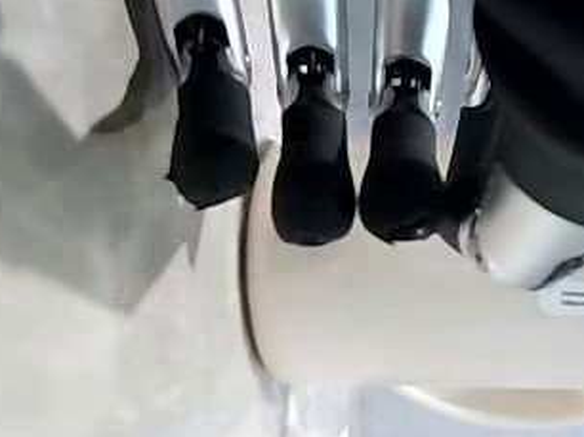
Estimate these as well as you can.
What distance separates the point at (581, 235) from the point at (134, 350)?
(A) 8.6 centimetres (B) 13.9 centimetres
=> (A)
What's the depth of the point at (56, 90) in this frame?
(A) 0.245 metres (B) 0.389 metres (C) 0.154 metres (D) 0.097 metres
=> (D)
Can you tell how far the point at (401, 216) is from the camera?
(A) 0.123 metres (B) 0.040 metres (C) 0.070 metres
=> (A)
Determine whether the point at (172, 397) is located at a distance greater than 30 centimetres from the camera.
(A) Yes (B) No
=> (B)
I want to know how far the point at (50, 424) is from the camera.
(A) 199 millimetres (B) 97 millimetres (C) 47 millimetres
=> (B)
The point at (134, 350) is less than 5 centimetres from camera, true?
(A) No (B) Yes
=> (A)
